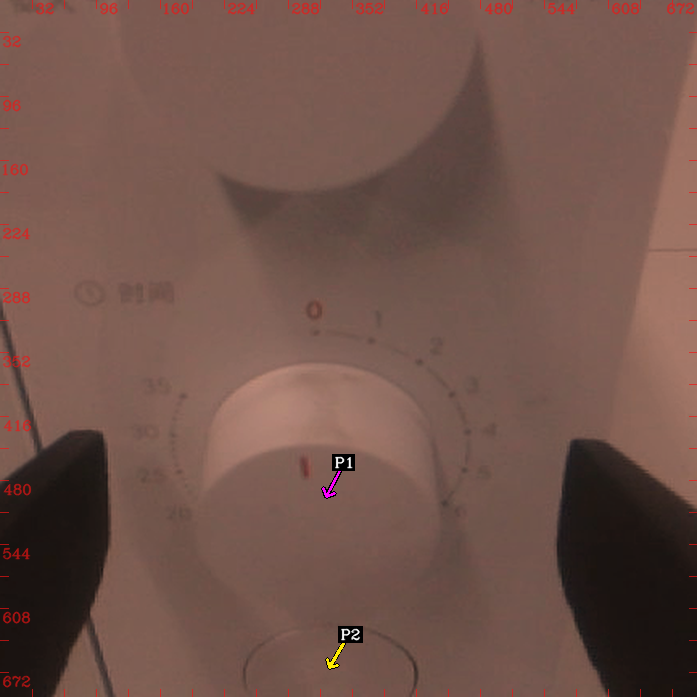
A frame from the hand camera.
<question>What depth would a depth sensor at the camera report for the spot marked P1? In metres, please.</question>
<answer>0.115</answer>
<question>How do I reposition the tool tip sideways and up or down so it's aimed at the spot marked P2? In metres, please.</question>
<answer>left by 0.002; down by 0.058</answer>
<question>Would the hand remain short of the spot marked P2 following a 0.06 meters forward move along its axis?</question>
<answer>No.</answer>
